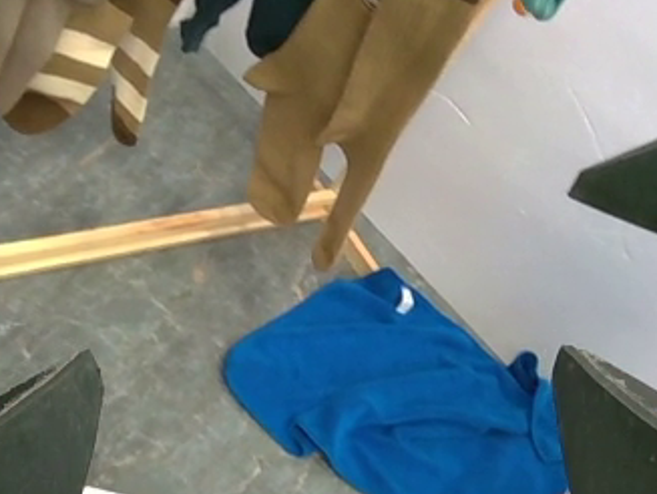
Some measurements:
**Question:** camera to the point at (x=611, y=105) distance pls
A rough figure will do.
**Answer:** 0.81 meters

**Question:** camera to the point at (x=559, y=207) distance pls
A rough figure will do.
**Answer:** 0.87 meters

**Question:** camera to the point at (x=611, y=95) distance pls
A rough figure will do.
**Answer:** 0.80 meters

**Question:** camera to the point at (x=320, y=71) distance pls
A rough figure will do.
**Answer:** 0.72 meters

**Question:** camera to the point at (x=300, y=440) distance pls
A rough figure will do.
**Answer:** 0.71 meters

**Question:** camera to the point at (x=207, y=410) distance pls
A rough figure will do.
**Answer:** 0.70 meters

